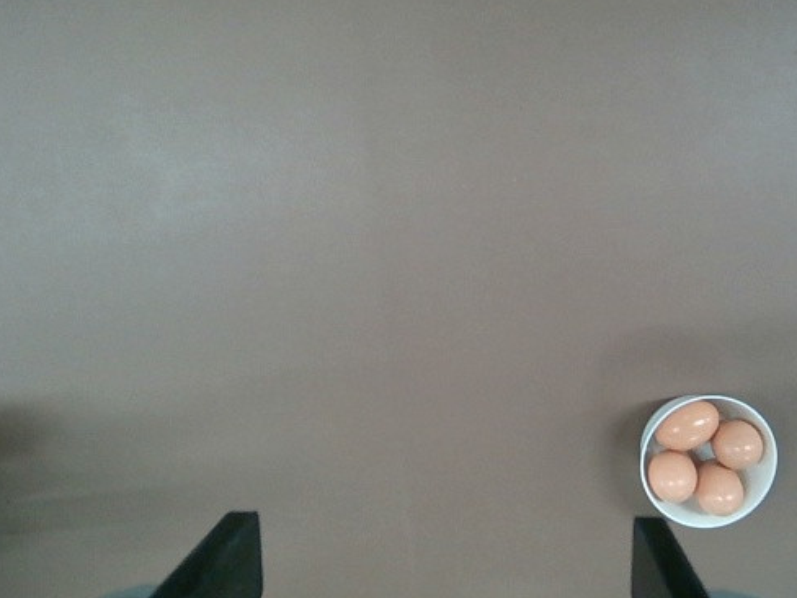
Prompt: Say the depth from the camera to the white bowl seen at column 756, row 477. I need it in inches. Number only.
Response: 21.6

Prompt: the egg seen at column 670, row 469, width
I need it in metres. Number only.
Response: 0.040

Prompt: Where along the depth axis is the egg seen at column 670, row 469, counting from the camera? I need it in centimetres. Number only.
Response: 53.2

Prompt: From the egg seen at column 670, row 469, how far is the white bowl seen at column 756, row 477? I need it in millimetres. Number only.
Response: 84

